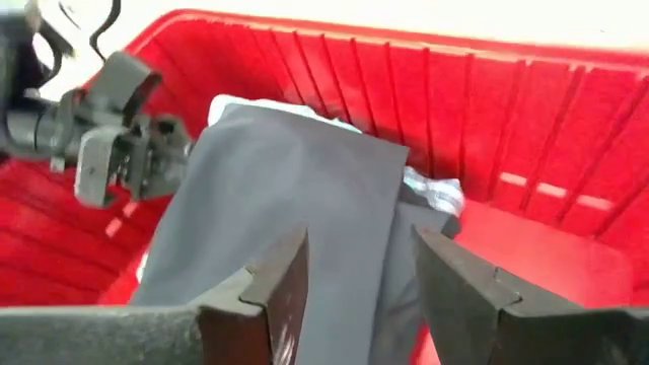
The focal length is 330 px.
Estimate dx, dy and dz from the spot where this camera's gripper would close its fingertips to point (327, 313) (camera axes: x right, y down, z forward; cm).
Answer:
(-1.0, 7.8, 13.5)

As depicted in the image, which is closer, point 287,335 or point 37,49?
point 287,335

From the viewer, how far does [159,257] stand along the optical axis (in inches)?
11.61

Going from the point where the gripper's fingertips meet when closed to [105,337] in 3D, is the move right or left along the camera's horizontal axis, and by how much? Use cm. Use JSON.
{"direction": "left", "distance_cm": 3.4}

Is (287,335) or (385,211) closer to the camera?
(287,335)

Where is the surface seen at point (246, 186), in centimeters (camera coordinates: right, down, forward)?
(-7.5, 0.2, 31.2)

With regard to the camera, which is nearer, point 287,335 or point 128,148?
point 287,335

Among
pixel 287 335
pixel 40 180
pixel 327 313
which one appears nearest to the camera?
pixel 287 335

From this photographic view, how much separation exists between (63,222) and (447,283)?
44.5 cm

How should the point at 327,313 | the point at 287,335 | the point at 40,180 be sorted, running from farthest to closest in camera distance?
the point at 40,180, the point at 327,313, the point at 287,335

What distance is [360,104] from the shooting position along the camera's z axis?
0.331 metres

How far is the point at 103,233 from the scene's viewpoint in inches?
16.25

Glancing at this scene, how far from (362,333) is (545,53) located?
219 mm

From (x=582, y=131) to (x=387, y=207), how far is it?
14.3cm

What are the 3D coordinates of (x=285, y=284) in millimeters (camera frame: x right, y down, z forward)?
(-9, 23, 75)

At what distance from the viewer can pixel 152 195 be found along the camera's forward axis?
280 millimetres

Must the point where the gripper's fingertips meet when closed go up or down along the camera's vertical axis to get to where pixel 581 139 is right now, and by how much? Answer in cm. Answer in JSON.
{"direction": "up", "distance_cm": 4.9}

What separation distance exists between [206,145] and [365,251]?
0.190 meters

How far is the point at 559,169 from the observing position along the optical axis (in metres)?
0.254

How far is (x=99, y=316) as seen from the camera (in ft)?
0.112

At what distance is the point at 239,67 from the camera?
406 millimetres

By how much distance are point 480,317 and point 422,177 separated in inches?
10.74

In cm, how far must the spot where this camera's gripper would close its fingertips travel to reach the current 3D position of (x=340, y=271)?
15.7

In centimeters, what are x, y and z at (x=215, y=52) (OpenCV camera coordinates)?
(-13.8, -16.4, 40.7)

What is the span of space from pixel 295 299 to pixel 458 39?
8.37 inches

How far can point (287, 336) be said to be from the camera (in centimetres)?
8.1

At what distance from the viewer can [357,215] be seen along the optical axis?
0.897 ft
